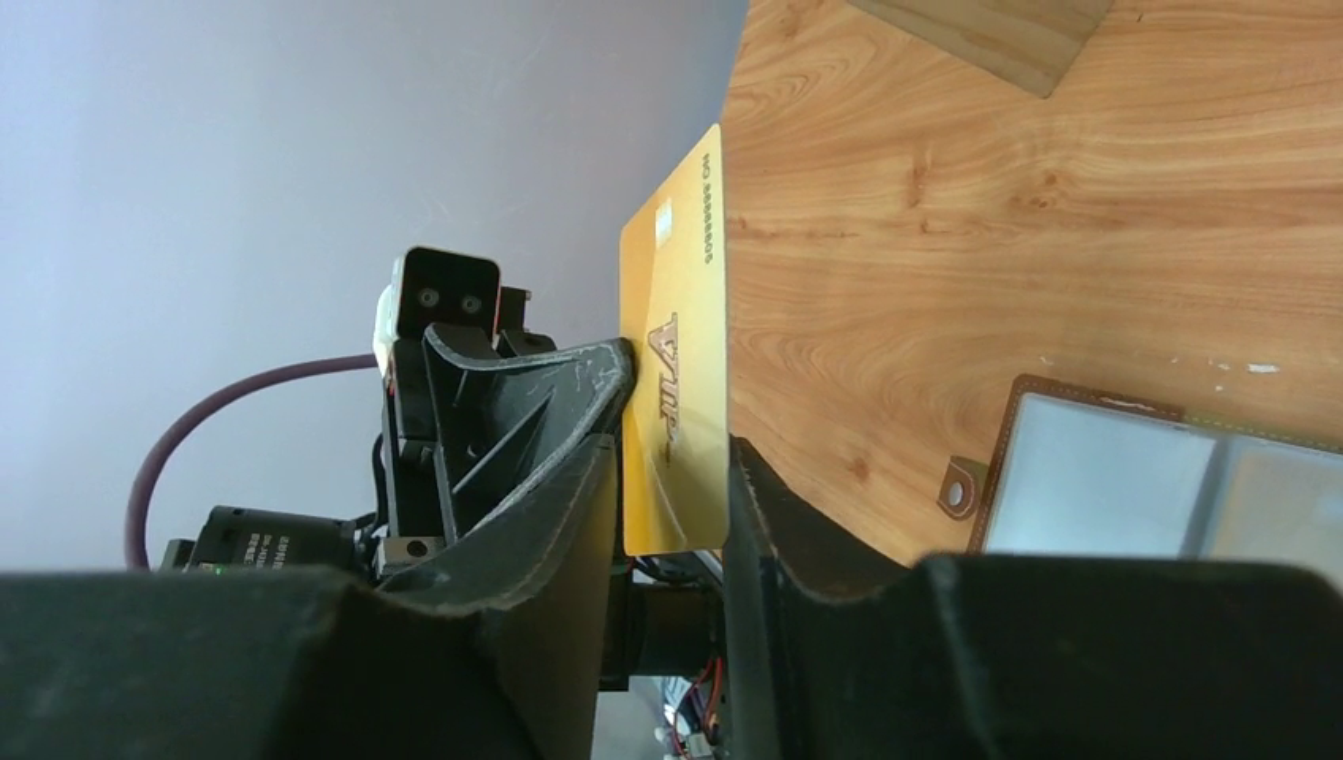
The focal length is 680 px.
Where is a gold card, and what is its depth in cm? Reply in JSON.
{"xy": [673, 268], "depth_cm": 15.2}
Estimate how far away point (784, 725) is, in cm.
6.4
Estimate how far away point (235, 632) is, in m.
0.032
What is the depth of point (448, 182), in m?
0.647
